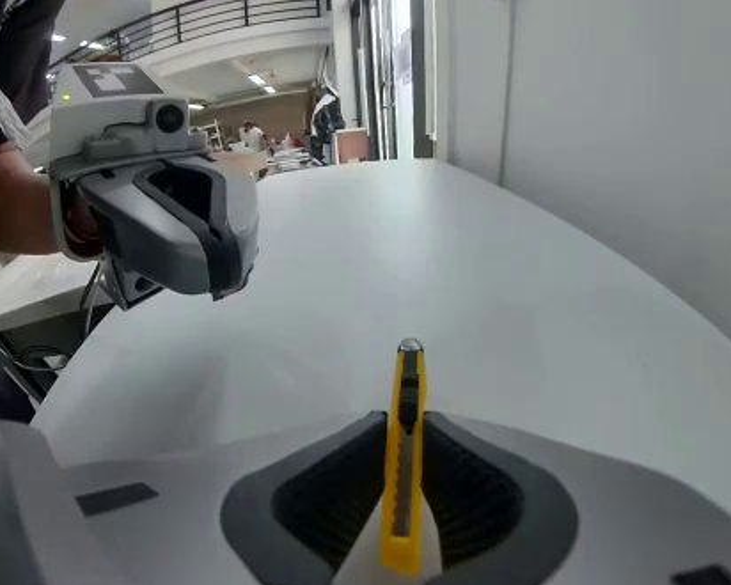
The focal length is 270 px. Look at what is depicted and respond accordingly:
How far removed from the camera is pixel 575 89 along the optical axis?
0.352m

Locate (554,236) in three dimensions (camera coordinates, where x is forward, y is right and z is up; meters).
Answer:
(0.325, 0.272, 0.081)

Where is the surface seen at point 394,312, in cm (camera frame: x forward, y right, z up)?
(23.4, 2.6, -1.8)

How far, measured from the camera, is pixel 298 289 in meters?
0.280

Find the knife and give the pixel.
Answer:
[403, 445]

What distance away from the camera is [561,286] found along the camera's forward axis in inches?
9.18

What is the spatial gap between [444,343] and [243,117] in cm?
696.3

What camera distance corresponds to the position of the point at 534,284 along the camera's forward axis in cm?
24.2

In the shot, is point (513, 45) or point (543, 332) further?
point (513, 45)

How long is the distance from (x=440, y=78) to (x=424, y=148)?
3.985 ft

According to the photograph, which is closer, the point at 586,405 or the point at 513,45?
the point at 586,405

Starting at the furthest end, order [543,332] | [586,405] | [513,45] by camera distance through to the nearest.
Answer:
[513,45] > [543,332] > [586,405]

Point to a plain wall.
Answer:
(683, 59)

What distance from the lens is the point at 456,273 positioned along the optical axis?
0.900 feet

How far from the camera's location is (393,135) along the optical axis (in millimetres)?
2901

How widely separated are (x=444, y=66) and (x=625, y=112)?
733 millimetres

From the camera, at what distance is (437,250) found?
1.047 ft

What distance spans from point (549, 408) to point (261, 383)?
19.6 cm

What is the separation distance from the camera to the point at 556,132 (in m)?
0.440
